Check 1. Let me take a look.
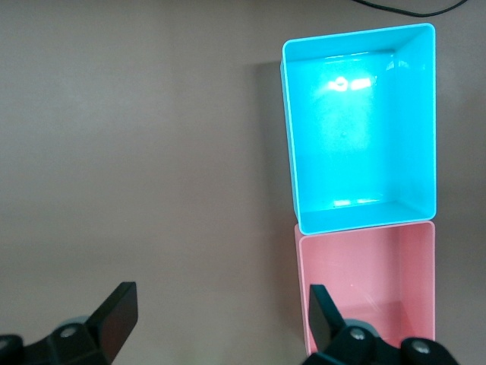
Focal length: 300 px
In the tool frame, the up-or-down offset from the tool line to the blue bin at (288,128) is 115 mm up.
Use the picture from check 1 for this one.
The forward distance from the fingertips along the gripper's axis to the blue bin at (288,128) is 375 mm.
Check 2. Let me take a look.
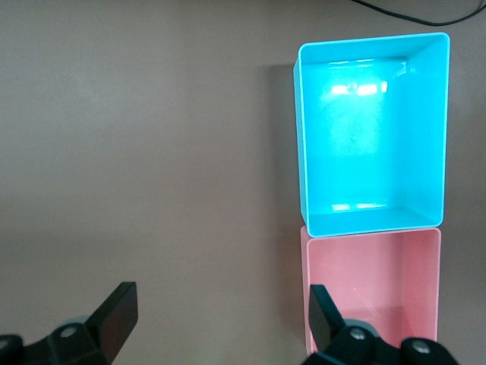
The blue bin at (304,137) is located 365 mm from the end effector's fingertips.
